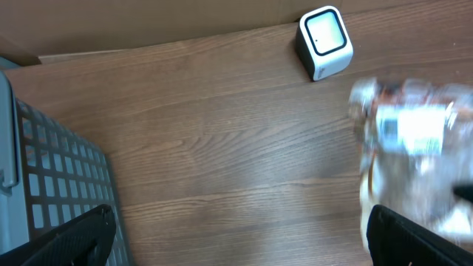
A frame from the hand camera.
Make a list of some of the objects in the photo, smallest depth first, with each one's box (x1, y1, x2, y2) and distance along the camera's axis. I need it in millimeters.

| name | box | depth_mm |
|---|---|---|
| gray plastic basket | [0, 72, 134, 265] | 307 |
| white cube device | [295, 6, 353, 81] | 488 |

